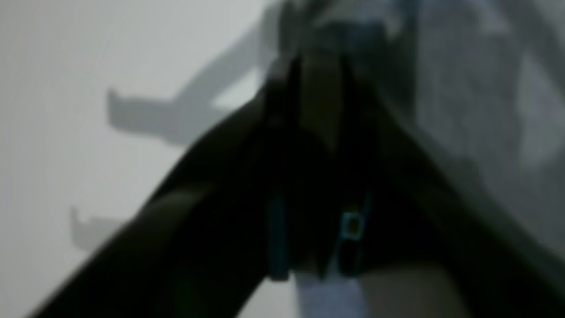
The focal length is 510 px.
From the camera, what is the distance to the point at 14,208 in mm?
196

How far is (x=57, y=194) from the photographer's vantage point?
0.623 feet

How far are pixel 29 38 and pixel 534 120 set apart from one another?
0.17m

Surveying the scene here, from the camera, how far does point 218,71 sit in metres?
0.16

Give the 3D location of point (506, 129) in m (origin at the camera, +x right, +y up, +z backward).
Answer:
(0.058, 0.008, -0.129)

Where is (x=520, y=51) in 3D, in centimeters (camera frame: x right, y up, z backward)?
(6.1, 2.8, -12.6)

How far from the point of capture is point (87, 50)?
0.575 ft

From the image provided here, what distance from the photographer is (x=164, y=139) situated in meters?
0.17

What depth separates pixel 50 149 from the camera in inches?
7.37

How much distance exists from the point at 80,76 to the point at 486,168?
0.444ft

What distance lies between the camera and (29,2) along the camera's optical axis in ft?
0.58

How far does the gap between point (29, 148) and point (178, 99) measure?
6.3 centimetres

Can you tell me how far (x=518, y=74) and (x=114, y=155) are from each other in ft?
0.43

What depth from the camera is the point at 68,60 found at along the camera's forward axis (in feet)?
0.58

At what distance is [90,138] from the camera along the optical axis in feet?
0.60

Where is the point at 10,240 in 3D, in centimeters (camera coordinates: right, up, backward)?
(-10.1, -3.0, -19.9)

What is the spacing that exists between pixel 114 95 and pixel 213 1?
48 millimetres

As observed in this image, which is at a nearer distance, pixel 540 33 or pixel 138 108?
pixel 540 33

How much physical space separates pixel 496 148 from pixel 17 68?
6.39 inches
